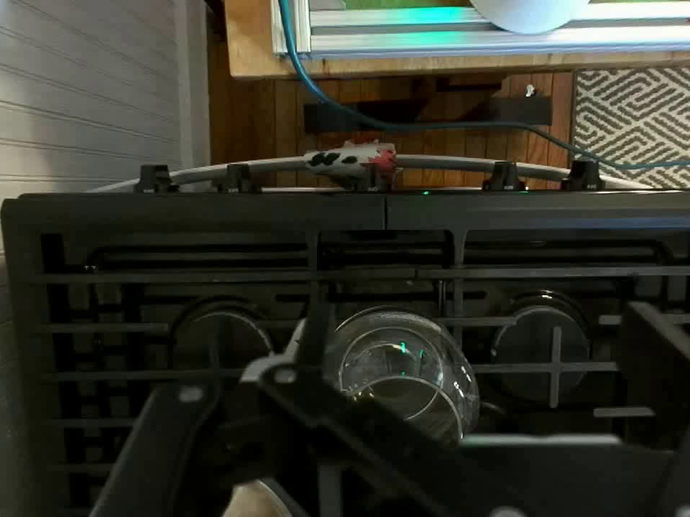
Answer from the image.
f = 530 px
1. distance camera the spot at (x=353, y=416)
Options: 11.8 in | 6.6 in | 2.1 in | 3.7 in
3.7 in
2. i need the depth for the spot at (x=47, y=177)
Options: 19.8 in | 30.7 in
30.7 in
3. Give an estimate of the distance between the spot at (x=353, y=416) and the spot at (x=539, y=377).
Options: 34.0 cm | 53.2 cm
53.2 cm
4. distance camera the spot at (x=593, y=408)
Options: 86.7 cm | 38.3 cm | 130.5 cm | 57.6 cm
57.6 cm
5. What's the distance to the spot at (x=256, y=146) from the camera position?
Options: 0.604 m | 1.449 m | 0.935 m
1.449 m
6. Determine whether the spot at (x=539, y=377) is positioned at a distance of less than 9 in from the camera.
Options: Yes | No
No
